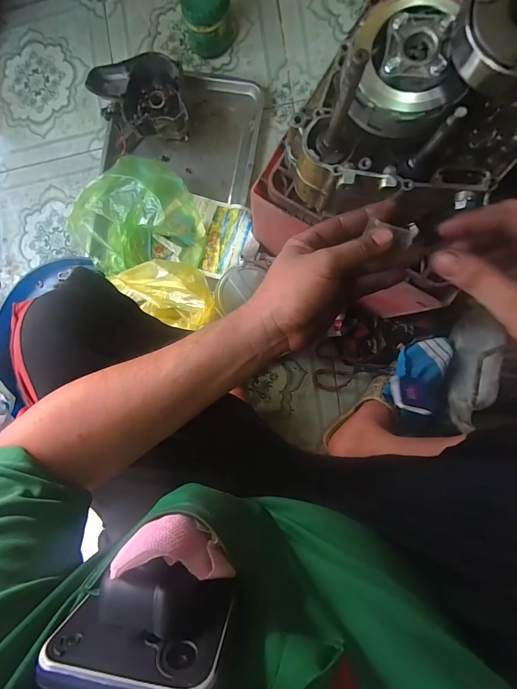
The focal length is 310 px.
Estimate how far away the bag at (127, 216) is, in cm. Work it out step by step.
Endpoints: (66, 225), (204, 226)
Real span ≈ 29.8 cm
Apparent span = √((204 − 66)² + (226 − 225)²) = 138 px
Distance = focal length × real span ÷ apparent span = 310 × 29.8 ÷ 138 = 66.9 cm
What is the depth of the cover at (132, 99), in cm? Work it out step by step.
Endpoints: (85, 86), (181, 86)
Real span ≈ 21.4 cm
Apparent span = 181 − 85 = 96 px
Distance = focal length × real span ÷ apparent span = 310 × 21.4 ÷ 96 = 69.1 cm
